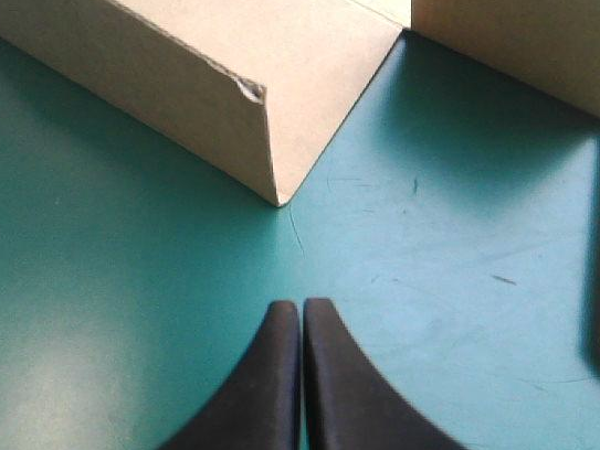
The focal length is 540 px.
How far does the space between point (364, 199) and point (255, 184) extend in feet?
0.154

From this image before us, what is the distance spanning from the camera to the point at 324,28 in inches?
9.89

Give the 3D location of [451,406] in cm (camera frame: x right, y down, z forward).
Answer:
(5.6, 6.8, 21.0)

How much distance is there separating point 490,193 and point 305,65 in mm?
99

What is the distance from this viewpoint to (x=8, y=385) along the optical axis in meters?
0.211

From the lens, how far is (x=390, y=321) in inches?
8.56

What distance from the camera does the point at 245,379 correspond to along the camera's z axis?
0.085 meters

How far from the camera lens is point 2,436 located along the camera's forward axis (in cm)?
20.6

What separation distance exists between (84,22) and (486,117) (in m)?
0.166

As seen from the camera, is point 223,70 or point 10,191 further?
point 10,191

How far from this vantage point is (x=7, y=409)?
0.209m

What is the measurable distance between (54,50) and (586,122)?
22.5 centimetres

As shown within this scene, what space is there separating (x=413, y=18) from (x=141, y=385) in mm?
191

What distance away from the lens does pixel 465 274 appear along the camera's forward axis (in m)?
0.222

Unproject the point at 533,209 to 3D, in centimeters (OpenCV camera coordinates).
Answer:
(9.7, -0.7, 22.9)

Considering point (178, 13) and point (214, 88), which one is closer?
point (214, 88)

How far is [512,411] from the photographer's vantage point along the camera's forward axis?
20.9 cm

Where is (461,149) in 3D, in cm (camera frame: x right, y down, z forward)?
(7.0, -3.3, 23.6)

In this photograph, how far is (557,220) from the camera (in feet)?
0.749

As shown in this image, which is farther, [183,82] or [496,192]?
[496,192]
